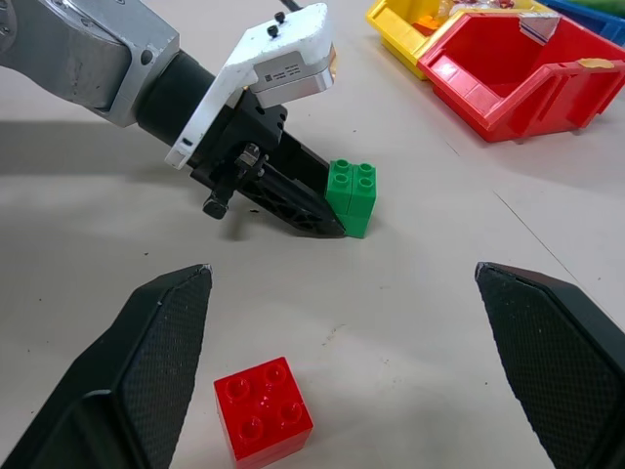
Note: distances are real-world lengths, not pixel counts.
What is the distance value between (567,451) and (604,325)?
0.075 feet

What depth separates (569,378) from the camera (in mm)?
67

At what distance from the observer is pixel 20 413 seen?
0.157 meters

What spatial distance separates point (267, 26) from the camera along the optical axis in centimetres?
19.8

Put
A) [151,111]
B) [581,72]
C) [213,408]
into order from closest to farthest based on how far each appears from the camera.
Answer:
1. [213,408]
2. [151,111]
3. [581,72]

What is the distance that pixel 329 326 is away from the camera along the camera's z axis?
207 millimetres

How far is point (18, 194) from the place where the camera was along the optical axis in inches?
9.01

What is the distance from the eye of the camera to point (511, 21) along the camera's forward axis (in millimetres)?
409

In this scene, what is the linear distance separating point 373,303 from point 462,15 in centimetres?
33.2

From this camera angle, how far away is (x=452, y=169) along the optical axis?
0.328 metres

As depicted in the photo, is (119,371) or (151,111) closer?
(119,371)

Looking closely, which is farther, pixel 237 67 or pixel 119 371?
pixel 237 67

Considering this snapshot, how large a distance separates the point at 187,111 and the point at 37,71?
0.069 metres

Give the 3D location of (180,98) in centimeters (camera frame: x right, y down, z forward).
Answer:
(-6.8, -7.2, 20.4)

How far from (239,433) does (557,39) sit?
50.9 cm

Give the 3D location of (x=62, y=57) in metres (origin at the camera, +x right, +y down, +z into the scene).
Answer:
(-0.112, -0.081, 0.174)

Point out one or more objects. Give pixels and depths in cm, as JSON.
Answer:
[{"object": "green cube", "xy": [356, 196], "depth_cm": 22.7}]

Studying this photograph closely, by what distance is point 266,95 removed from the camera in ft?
0.644
